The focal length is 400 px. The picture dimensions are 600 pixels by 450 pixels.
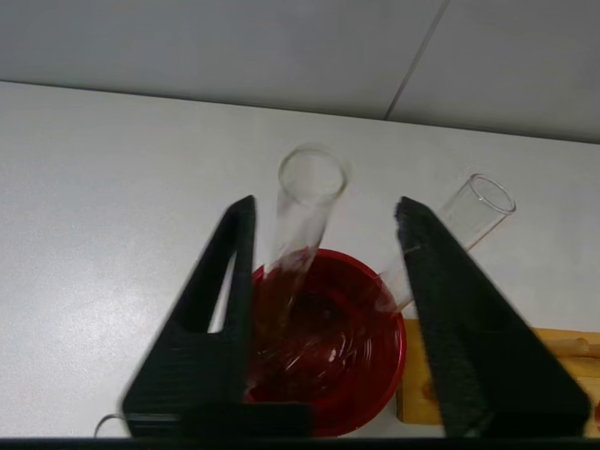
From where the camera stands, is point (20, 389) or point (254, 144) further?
point (254, 144)

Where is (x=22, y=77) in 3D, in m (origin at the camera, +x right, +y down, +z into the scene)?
(-0.218, -0.115, 0.309)

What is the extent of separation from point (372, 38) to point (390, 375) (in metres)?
0.200

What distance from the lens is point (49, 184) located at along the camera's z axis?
289 mm

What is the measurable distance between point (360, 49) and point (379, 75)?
2.9 centimetres

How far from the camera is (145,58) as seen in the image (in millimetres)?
282

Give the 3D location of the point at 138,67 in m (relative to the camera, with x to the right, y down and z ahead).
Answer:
(-0.119, -0.116, 0.292)

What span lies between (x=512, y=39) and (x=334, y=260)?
18.3 cm

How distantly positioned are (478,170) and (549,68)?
0.084 meters

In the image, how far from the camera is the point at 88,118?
1.011ft

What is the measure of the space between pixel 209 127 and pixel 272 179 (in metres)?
0.066

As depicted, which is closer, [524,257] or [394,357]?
[394,357]

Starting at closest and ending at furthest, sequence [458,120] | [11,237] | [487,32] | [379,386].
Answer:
[379,386] < [487,32] < [11,237] < [458,120]

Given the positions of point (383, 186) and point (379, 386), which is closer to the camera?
point (379, 386)

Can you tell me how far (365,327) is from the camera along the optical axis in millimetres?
208

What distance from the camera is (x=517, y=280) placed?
0.967 feet

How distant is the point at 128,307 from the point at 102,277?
0.028 m

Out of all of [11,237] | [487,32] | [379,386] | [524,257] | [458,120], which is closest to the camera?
[379,386]

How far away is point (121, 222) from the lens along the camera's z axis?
0.285m

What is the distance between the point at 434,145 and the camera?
1.066 feet

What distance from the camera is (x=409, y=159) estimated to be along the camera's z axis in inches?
12.58

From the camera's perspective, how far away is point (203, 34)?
0.851 ft

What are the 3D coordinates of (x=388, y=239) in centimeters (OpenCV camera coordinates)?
(6.5, 1.0, 29.7)
